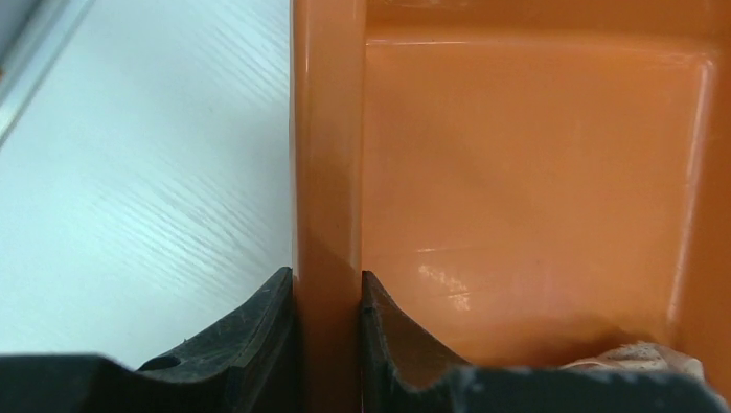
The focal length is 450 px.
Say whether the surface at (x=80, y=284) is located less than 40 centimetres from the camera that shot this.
Yes.
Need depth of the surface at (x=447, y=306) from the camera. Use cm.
It's 24.8 centimetres away.
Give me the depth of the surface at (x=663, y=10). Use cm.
Approximately 23.6 centimetres.
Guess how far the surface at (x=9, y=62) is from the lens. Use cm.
The depth is 23.0 centimetres.
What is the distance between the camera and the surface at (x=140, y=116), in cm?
23.0 centimetres from the camera.
